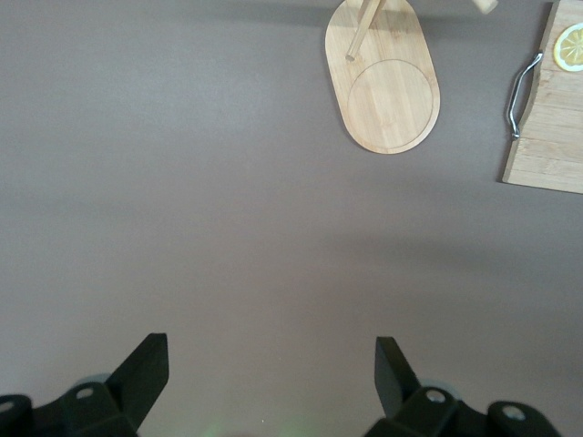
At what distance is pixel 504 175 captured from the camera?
1.688ft

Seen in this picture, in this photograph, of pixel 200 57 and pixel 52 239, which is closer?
pixel 200 57

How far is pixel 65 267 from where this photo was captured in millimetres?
597

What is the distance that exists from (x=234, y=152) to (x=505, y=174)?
401 millimetres

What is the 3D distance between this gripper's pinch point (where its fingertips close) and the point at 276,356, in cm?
48.4

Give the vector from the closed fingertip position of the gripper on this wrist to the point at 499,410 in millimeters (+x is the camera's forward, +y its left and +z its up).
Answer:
(-67, -67, 10)

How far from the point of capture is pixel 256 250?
1.873ft

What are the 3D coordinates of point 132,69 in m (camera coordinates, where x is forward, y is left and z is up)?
(0.514, 0.237, 0.224)

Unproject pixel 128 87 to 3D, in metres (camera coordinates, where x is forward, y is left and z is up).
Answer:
(0.520, 0.245, 0.200)

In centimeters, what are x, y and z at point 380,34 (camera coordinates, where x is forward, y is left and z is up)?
(47.5, -11.6, 25.5)

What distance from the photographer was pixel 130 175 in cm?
55.2

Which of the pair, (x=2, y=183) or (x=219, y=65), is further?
(x=2, y=183)

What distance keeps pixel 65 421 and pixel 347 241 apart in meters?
0.486

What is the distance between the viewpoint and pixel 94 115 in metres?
0.532

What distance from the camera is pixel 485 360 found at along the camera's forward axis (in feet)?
1.953

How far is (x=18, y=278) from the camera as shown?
607mm

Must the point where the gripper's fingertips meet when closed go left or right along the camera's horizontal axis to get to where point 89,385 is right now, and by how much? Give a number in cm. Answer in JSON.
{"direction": "left", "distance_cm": 5.7}

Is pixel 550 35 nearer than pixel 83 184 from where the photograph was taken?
Yes

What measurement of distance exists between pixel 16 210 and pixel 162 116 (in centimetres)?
29.9

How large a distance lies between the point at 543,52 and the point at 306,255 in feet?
1.412

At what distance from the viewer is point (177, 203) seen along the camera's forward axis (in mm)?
559

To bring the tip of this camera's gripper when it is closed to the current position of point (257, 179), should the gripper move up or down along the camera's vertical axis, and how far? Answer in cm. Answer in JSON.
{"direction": "up", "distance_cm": 12.8}

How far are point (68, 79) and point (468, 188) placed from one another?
0.620m

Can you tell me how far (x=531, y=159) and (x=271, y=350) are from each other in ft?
1.648

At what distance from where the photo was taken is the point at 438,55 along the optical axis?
48.7 centimetres
